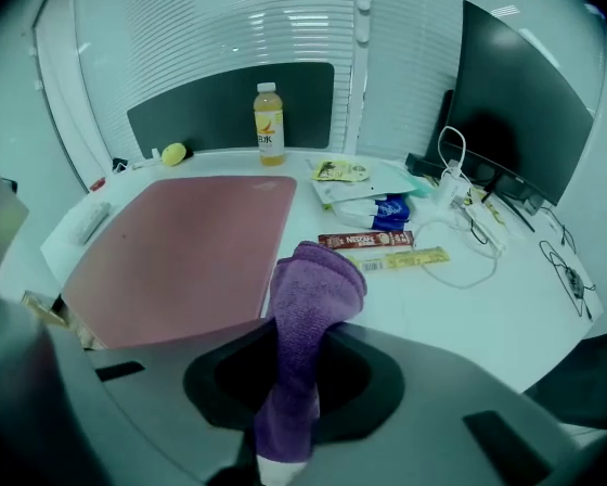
Q: In this image, which is closer: the point at 343,261 or the point at 252,160?
A: point at 343,261
Q: Estimate the distance from the camera to the point at 307,199. (Unit: m) Just the number.
A: 0.292
Q: I'd like the distance from the camera to the point at 354,357. (Unit: m) Just the number.
A: 0.062
Q: In this photo, does the point at 170,112 lie less than 0.87 m from the point the shot was taken from? Return a boolean.
A: True
Q: the depth at the point at 402,133 (m)? Just the number.
A: 0.385
